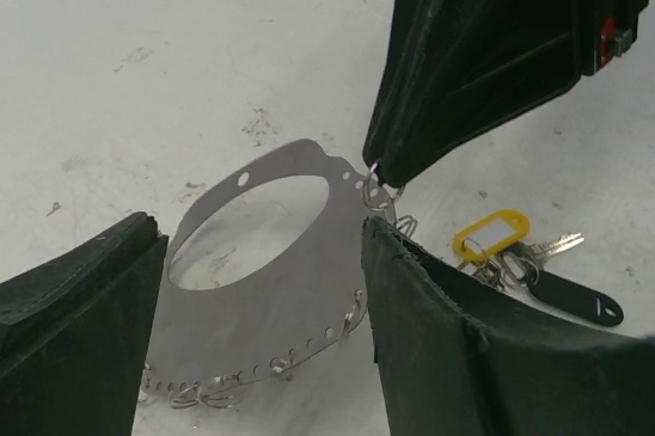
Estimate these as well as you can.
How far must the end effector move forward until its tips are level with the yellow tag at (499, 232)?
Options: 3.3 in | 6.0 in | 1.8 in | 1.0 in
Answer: 3.3 in
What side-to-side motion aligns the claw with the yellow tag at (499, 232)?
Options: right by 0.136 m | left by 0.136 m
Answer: right by 0.136 m
